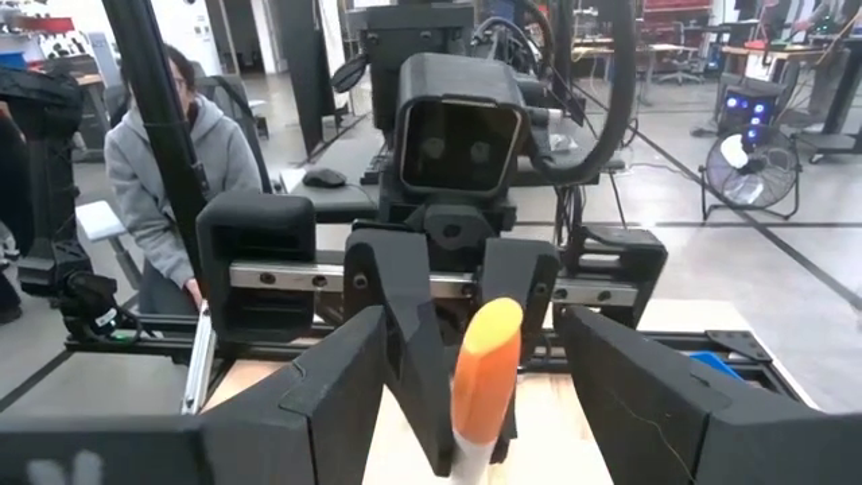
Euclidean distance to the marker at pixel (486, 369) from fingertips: 1.7 centimeters.
